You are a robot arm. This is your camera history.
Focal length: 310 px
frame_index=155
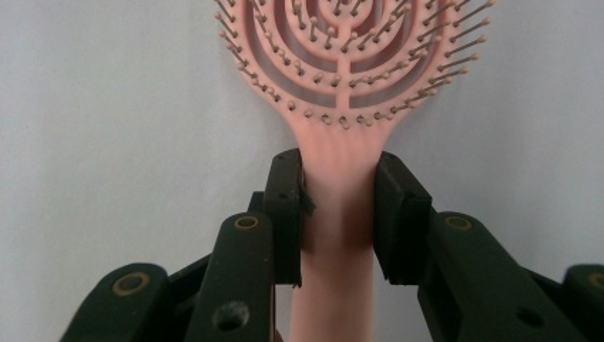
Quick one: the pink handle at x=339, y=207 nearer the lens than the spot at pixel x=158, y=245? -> Yes
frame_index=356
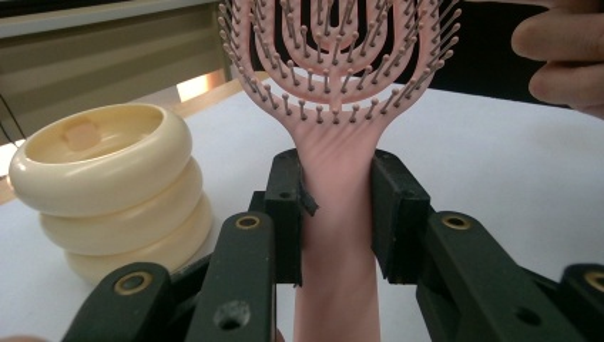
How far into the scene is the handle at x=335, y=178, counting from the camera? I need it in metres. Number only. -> 0.089
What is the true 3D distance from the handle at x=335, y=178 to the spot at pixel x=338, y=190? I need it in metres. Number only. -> 0.003
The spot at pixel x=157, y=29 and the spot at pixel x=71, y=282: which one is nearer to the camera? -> spot at pixel x=71, y=282
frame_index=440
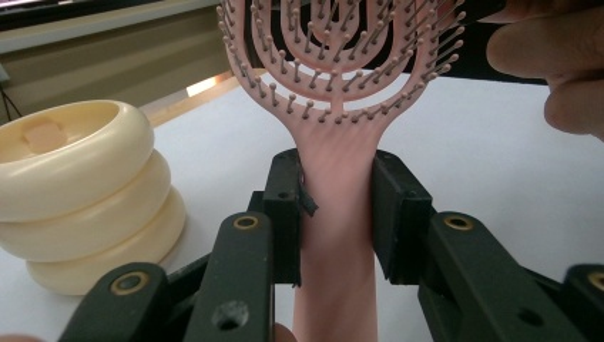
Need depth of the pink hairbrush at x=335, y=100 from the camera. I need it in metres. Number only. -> 0.088
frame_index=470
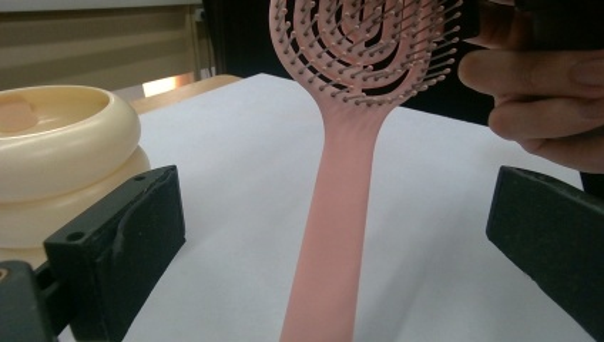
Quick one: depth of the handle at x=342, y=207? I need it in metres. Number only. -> 0.123
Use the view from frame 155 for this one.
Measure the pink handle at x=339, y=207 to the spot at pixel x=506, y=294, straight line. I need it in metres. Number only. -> 0.044
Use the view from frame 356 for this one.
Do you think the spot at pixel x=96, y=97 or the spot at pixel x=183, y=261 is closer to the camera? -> spot at pixel x=183, y=261
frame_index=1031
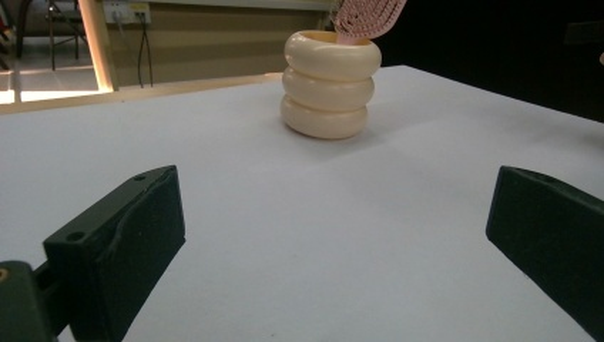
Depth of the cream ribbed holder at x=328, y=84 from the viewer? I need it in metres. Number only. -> 0.310
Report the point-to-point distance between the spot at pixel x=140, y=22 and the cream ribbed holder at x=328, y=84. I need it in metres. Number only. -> 1.371
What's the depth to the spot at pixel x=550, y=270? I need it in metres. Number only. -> 0.079
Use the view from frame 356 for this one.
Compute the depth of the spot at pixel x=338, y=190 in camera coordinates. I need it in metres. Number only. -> 0.089
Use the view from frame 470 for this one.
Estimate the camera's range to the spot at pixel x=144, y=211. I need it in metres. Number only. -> 0.072
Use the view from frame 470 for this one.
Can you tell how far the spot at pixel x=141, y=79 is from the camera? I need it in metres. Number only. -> 1.550
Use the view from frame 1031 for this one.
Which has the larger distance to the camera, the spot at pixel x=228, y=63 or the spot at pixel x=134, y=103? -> spot at pixel x=228, y=63
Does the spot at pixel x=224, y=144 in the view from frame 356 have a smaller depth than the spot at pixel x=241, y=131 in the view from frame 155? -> No
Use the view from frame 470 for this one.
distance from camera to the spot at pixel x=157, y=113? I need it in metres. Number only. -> 0.421
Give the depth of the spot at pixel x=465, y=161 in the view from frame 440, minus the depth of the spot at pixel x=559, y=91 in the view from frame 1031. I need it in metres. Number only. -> -0.462
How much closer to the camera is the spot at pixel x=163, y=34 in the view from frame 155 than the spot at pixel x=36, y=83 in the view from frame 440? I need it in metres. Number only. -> 1.069
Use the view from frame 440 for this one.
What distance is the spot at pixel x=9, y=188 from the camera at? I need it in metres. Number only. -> 0.151
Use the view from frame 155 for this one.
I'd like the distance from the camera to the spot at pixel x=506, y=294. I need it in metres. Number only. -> 0.052
